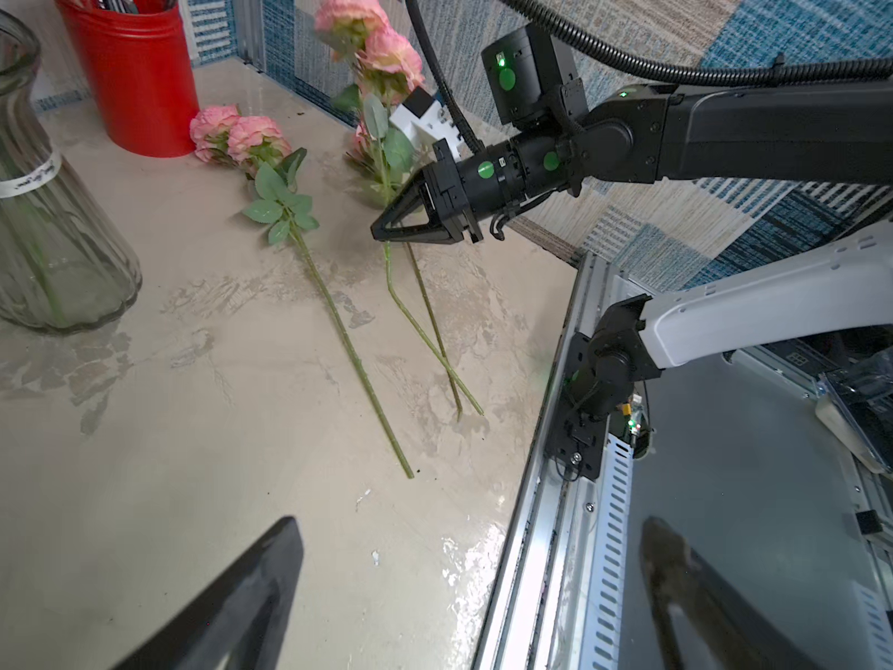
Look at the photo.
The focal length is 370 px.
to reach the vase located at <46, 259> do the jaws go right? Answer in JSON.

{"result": false}

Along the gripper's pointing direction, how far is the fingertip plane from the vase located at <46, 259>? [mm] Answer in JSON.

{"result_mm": 212}

